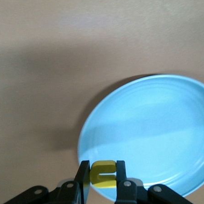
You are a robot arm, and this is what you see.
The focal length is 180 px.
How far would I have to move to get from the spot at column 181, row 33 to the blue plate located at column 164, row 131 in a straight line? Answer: around 12.5 centimeters
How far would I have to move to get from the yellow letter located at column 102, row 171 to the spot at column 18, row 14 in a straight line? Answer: around 17.3 centimeters
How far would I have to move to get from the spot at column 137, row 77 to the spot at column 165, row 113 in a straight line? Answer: around 6.0 centimeters
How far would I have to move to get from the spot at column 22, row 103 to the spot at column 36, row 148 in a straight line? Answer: around 6.5 centimeters
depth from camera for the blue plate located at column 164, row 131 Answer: around 23.3 centimeters
